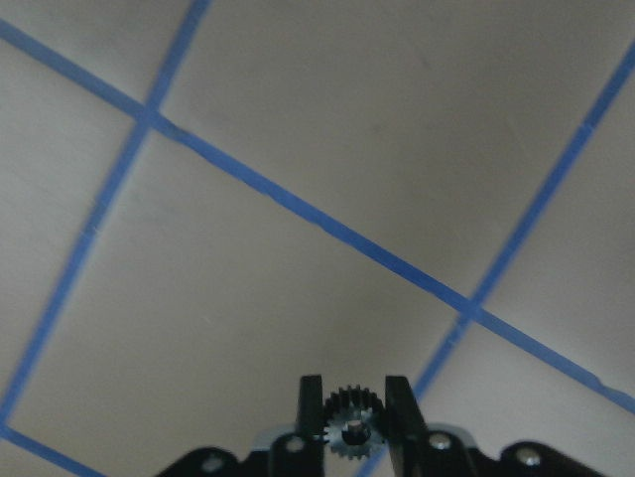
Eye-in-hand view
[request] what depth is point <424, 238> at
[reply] Depth: 29.6 cm.
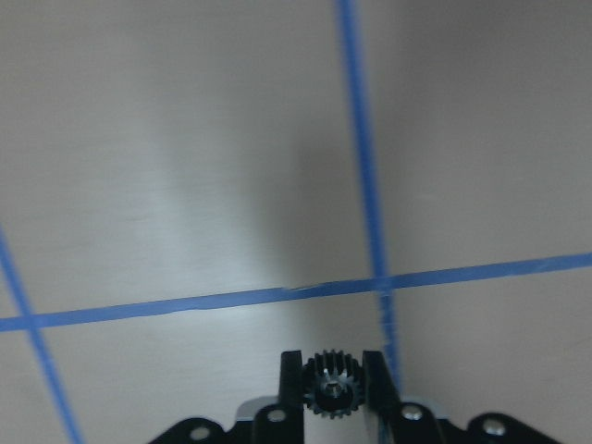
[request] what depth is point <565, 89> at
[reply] Depth: 25.0 cm.
